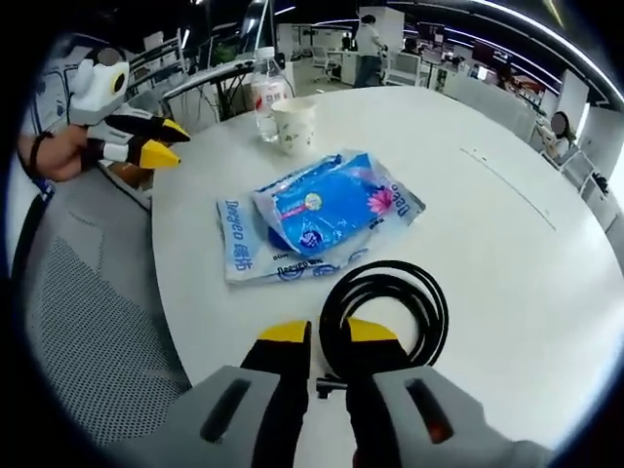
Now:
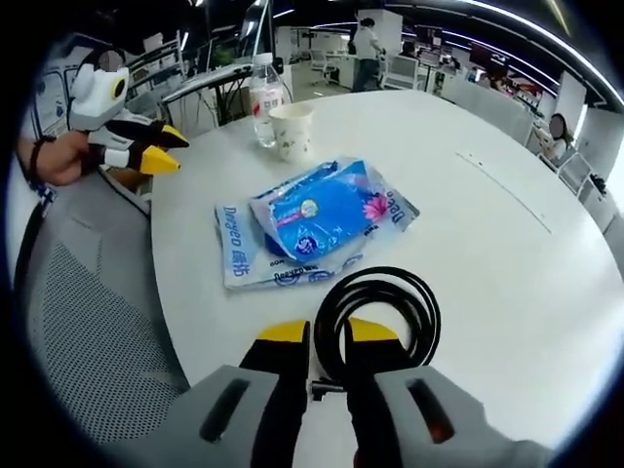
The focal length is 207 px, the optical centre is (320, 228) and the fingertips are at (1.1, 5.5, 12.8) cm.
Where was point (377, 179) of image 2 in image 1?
[381, 172]
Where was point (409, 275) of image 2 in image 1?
[415, 269]
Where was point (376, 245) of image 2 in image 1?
[382, 238]
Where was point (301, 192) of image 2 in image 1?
[305, 185]
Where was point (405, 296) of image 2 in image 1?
[412, 291]
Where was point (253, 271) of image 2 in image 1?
[255, 265]
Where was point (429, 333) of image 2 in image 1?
[437, 328]
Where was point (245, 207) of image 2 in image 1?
[247, 200]
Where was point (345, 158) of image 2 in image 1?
[349, 151]
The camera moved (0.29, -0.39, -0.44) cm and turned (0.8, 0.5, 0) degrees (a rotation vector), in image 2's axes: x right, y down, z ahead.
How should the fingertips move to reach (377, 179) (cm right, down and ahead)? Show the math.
Same point in image 1: (381, 172)
Lens distortion: small
Corrected for the turn = (381, 172) rotated by (-0.8, -0.5, 0) degrees = (379, 175)
Disparity in y = 175 - 179 = -4 px, too small to triangulate
Depth by eye ~ 23.3 cm
Right of the camera ~ 6.6 cm
Down from the camera ~ -5.8 cm
Offset = (right, down, depth) - fingertips = (6.6, -5.8, 23.3) - (1.1, 5.5, 12.8) = (5.5, -11.3, 10.5) cm
Would the fingertips close on that exact spot? no
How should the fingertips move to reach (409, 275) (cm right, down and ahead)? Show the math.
Same point in image 1: (415, 269)
Lens distortion: small
Corrected for the turn = (415, 269) rotated by (-0.8, -0.5, 0) degrees = (413, 272)
Disparity in x = 413 - 409 = 4 px, too small to triangulate
Depth by eye ~ 17.3 cm
Right of the camera ~ 8.0 cm
Down from the camera ~ 4.3 cm
Offset = (right, down, depth) - fingertips = (8.0, 4.3, 17.3) - (1.1, 5.5, 12.8) = (6.9, -1.2, 4.5) cm
Would the fingertips close on that exact spot? no
